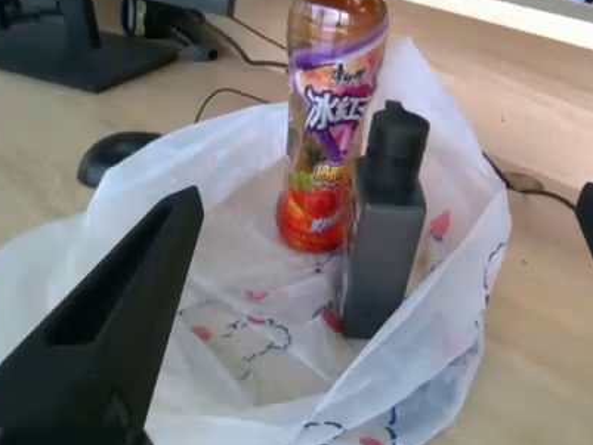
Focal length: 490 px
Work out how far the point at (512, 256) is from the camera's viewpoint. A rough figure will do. 0.37 m
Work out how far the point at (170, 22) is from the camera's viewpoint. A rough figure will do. 0.74 m
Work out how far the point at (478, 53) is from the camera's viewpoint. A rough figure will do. 0.46 m
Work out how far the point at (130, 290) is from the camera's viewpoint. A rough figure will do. 0.09 m
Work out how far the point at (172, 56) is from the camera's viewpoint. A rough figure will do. 0.71 m
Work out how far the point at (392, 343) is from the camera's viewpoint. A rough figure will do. 0.25 m
